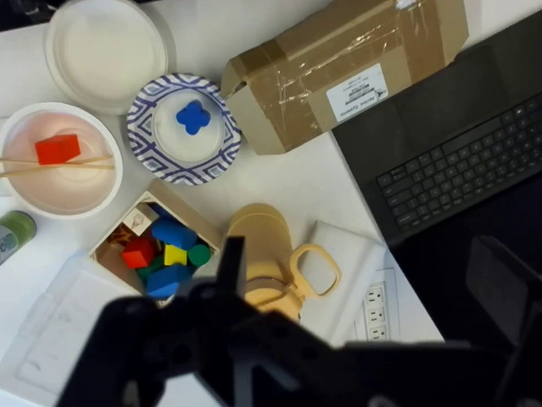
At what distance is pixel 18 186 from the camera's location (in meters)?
0.559

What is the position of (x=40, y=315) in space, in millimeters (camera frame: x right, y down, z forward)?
(-338, 165, 614)

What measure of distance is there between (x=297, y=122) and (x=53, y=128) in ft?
1.081

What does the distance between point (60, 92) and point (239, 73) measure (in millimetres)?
251

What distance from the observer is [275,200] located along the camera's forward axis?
0.637m

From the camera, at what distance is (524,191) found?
65.6cm

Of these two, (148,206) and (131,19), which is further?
(148,206)

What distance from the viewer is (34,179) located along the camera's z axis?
576mm

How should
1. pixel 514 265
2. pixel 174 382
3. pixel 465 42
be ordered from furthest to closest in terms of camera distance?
pixel 174 382 > pixel 465 42 > pixel 514 265

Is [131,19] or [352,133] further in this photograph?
[352,133]

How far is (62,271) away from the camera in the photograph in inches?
24.98

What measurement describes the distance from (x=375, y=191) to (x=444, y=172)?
0.110 m

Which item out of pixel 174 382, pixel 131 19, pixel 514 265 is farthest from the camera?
pixel 174 382

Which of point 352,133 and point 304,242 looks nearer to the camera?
point 352,133

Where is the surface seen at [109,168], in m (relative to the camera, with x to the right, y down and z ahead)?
(-0.226, -0.050, 0.586)

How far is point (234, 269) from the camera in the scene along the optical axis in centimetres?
13.1

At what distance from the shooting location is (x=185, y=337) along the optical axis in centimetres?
11.3

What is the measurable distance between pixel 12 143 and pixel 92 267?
0.209 m

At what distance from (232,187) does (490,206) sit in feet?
1.362

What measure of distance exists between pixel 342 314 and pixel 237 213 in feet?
0.787

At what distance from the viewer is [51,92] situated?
1.833 feet

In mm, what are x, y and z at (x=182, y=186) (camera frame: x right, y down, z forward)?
(-131, -25, 618)

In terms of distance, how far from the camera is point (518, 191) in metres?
0.659
